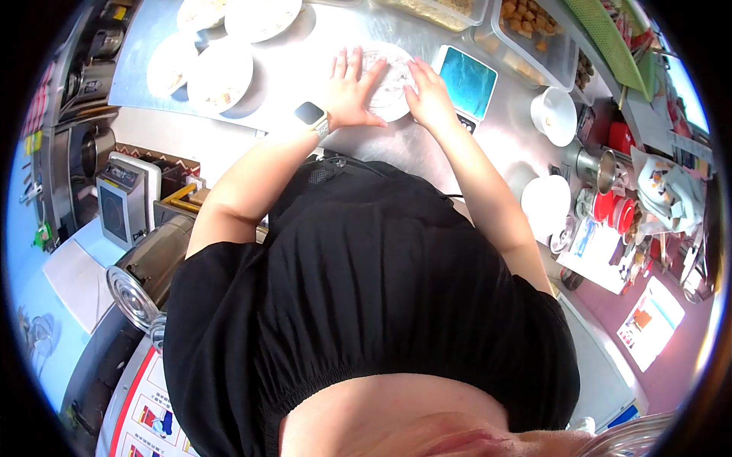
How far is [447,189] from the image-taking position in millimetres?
529

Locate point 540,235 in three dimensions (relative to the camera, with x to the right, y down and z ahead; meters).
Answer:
(0.619, 0.015, 0.652)

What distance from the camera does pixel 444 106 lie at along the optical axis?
33.1 cm

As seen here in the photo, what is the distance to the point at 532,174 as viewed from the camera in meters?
0.549

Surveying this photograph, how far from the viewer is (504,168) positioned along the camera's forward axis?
0.567 meters

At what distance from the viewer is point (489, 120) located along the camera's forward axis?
0.532 m

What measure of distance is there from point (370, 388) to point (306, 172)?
1.122 feet

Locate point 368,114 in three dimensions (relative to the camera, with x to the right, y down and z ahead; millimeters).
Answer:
(8, -210, 386)

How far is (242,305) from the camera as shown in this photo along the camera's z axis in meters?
0.158

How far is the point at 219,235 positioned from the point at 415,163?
44.3cm

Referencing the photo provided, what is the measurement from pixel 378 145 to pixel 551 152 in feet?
1.821

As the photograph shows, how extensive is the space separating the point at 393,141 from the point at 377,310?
0.430 metres

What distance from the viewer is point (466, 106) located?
0.430 metres

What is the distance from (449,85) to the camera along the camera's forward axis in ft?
1.333

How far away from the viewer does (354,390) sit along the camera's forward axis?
13.6 cm

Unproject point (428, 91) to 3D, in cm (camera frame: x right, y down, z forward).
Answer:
(10.7, -23.3, 33.1)
